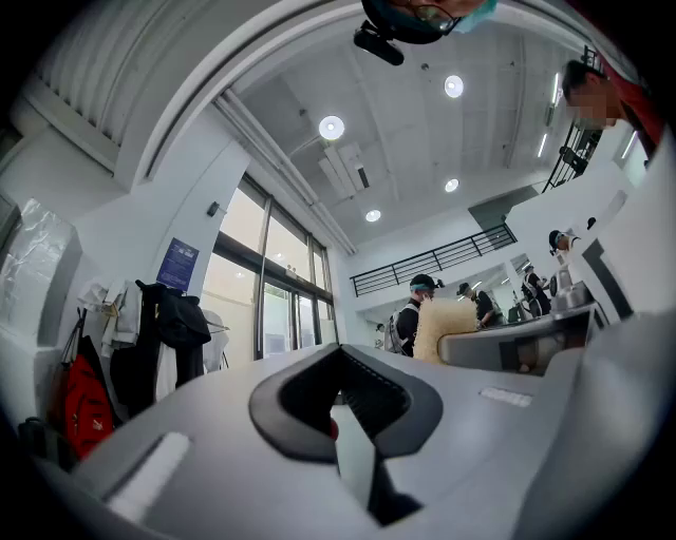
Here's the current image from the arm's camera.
Depth comparison of the spot at pixel 294,346 and the spot at pixel 326,297: the farther is the spot at pixel 326,297.
The distance between the lens and the spot at pixel 300,284 is 3.32 m.
The spot at pixel 398,250 and the spot at pixel 300,284 sit about 3.96 m from each other.
Of the spot at pixel 254,136 and the spot at pixel 398,250, the camera is closer to the spot at pixel 254,136.
In this photo, of the spot at pixel 290,154 and the spot at pixel 225,295, the more distant one is the spot at pixel 290,154.
Straight-line distance, the spot at pixel 254,136 to the spot at pixel 294,346: 3.95 m.
